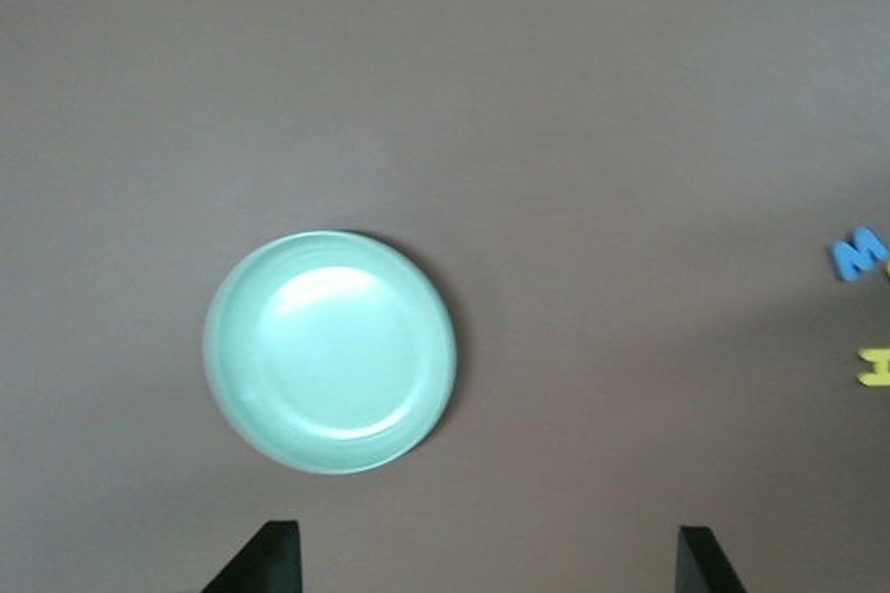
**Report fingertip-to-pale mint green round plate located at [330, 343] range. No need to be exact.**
40 centimetres

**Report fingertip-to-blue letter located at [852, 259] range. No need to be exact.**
44 centimetres

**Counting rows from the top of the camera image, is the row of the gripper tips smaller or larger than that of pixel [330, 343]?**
larger

